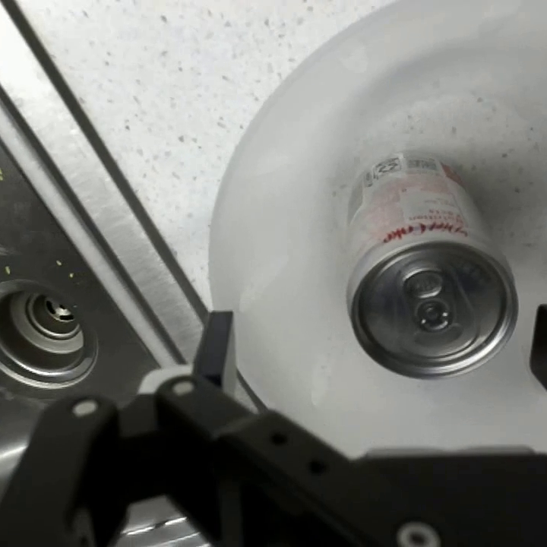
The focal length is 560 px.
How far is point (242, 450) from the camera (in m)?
0.090
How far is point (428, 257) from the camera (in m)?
0.174
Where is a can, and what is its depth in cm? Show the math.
Location: (431, 297)
Edge pixels: (348, 308), (488, 230)
Apparent span = sqrt((488 - 348)^2 + (308 - 230)^2) = 160 px
Real span: about 5.2 cm
Distance from the camera = focal length * real span / apparent span = 560 * 5.2 / 160 = 18.2 cm
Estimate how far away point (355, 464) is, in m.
0.085
